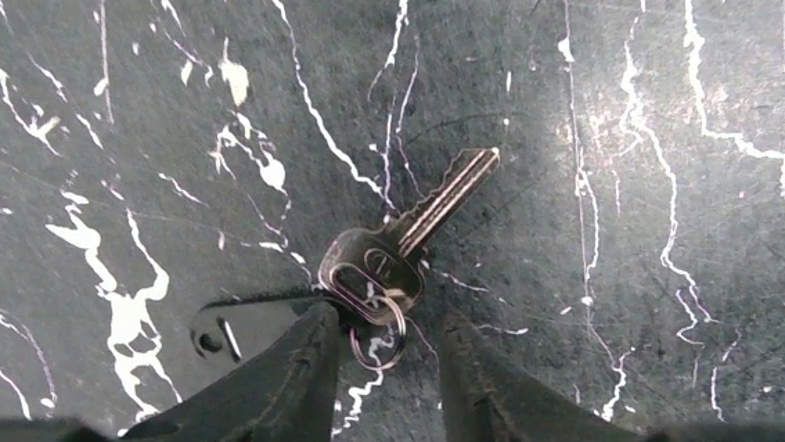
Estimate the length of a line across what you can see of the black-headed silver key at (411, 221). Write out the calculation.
True span ≈ 4.7 cm
Edge pixels: (349, 305), (465, 150)
Span in the image = √((465 − 349)² + (305 − 150)²) = 194 px
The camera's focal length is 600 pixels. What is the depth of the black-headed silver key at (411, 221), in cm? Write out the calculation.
Distance = focal length × true span ÷ span in the image = 600 × 4.7 ÷ 194 = 14.5 cm
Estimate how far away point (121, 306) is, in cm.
16.2
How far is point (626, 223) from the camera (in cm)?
13.3
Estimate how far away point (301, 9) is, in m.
0.121
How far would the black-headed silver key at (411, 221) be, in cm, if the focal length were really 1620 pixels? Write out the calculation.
Distance = focal length × true span ÷ span in the image = 1620 × 4.7 ÷ 194 = 39.2 cm
